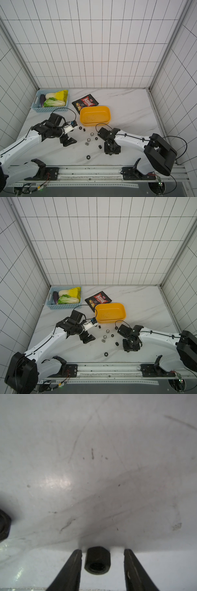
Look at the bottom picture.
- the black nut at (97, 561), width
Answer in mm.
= 21
